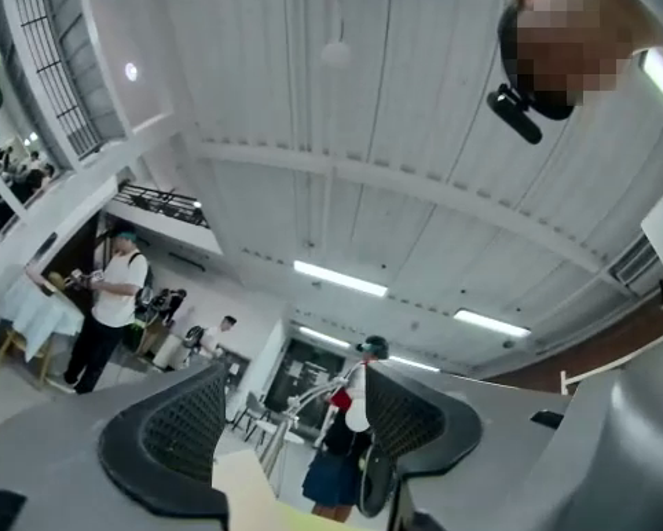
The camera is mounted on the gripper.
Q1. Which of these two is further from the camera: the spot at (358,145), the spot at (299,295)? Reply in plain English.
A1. The spot at (299,295) is further.

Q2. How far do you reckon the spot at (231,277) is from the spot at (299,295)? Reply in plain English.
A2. Just about 5.5 ft.

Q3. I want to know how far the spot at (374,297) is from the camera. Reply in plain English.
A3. 11.5 ft, roughly.

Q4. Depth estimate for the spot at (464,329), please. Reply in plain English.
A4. It's about 11.2 ft away.

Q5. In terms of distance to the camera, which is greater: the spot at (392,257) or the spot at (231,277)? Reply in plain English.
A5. The spot at (231,277) is farther.

